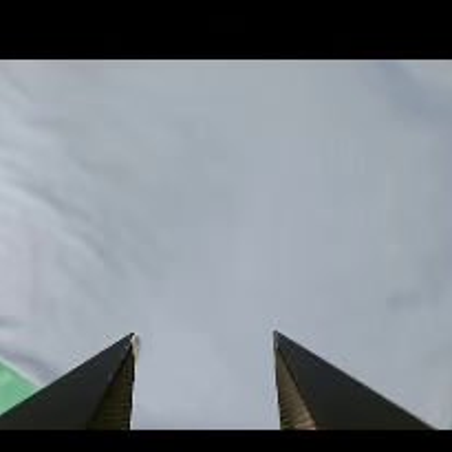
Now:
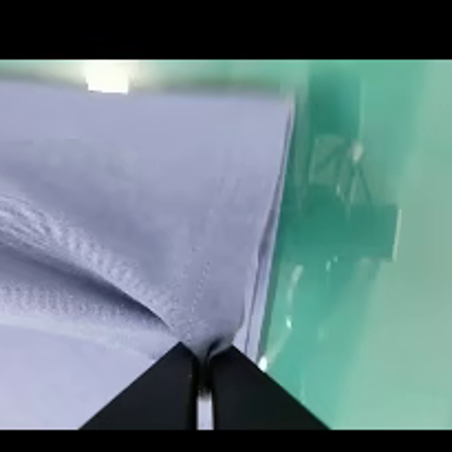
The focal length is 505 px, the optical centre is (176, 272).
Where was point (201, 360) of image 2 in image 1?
on the gripper
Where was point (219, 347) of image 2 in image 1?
on the gripper
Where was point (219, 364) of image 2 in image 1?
on the gripper
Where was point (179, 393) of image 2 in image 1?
on the gripper
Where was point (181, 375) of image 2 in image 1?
on the gripper
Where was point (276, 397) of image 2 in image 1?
on the gripper
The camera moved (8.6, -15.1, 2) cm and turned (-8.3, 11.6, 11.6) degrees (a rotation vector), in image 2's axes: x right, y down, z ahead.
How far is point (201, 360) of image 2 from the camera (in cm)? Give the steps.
Same point in image 1: it moves with the camera, so can't triangulate
Depth ≈ 14.7 cm
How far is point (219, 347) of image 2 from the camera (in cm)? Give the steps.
Same point in image 1: it moves with the camera, so can't triangulate
Depth ≈ 15.3 cm
